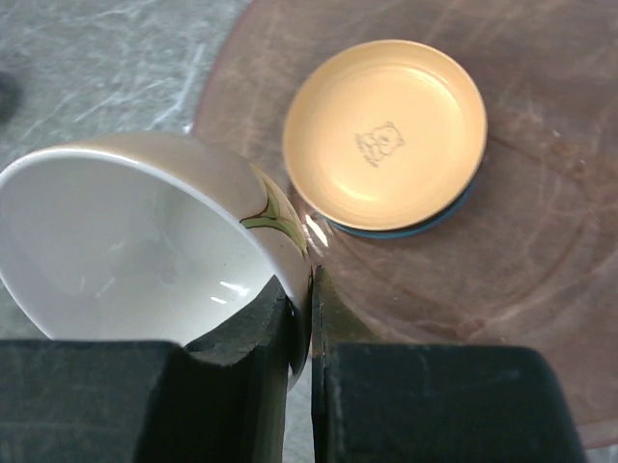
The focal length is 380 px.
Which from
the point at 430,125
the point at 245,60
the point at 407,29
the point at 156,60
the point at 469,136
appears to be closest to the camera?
the point at 469,136

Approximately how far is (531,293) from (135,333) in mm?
359

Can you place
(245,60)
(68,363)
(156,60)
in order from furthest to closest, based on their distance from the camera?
1. (156,60)
2. (245,60)
3. (68,363)

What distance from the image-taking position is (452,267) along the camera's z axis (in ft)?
1.299

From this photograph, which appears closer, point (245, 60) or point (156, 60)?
point (245, 60)

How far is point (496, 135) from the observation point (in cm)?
40.7

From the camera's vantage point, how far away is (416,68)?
15.24 inches

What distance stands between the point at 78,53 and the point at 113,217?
0.580 meters

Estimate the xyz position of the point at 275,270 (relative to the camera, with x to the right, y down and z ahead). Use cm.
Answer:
(-1.1, 1.2, 10.6)

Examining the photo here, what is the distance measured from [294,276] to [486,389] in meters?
0.084

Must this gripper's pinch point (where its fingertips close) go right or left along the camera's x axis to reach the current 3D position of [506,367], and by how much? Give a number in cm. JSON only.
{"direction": "right", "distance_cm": 2.2}

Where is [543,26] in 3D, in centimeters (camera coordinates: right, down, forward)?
(25.0, -22.4, 41.3)

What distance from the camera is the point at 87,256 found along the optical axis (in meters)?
0.156

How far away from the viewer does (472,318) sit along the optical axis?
0.383 m

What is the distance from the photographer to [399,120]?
1.295 ft

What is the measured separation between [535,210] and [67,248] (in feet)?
1.314

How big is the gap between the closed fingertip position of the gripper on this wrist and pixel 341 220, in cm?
22.9

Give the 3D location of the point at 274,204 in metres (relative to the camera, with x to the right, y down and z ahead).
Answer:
(-0.013, -0.008, 0.122)

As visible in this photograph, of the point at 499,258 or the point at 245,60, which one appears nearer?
the point at 499,258

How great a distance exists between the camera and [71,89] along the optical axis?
575 millimetres

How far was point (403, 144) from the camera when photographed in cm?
39.0

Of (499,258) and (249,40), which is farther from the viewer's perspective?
(249,40)

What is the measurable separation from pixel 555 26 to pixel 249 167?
448 millimetres

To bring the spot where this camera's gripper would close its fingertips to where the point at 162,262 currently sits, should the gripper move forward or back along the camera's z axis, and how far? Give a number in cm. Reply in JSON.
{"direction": "forward", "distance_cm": 2.6}

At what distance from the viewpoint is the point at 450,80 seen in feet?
1.220

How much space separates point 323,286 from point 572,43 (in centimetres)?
45.0

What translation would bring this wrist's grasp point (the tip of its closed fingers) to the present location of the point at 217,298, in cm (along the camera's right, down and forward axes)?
(-4.1, 1.4, 3.0)
